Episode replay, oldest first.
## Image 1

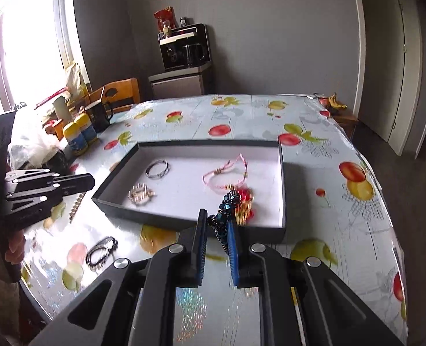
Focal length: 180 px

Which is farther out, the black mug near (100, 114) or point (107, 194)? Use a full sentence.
Measured from the camera, the farther of the black mug near (100, 114) and point (107, 194) is the black mug near (100, 114).
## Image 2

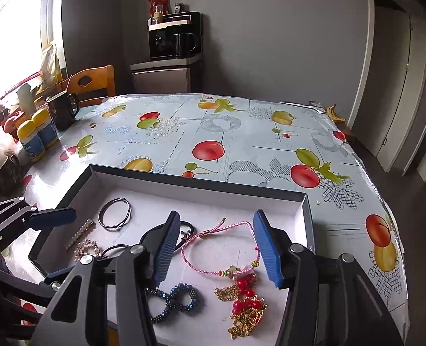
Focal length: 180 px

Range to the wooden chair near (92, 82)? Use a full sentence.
The distance between the lens and the wooden chair near (92, 82) is 593mm.
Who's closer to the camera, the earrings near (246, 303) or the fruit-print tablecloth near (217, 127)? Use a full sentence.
Between the earrings near (246, 303) and the fruit-print tablecloth near (217, 127), the one closer to the camera is the earrings.
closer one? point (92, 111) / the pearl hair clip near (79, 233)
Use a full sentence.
Weighing point (92, 111) against the pearl hair clip near (79, 233) for camera distance, the nearer is the pearl hair clip near (79, 233).
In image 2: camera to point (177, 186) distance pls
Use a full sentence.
Point (177, 186) has a depth from the camera of 208mm.
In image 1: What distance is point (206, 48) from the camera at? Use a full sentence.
Point (206, 48) lies at roughly 1157mm from the camera.
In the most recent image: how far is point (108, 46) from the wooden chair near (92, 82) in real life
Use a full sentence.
The distance from the wooden chair near (92, 82) to point (108, 46) is 714mm.
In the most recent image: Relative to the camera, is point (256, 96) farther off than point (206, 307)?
Yes
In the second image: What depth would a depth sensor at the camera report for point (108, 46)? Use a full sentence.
In camera coordinates, point (108, 46) has a depth of 932mm.
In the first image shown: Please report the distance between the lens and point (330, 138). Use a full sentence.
Seen from the camera, point (330, 138) lies at a depth of 345mm.
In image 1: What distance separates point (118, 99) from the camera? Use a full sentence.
The distance from the camera to point (118, 99) is 815mm.
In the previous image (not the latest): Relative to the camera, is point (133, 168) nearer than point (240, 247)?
No
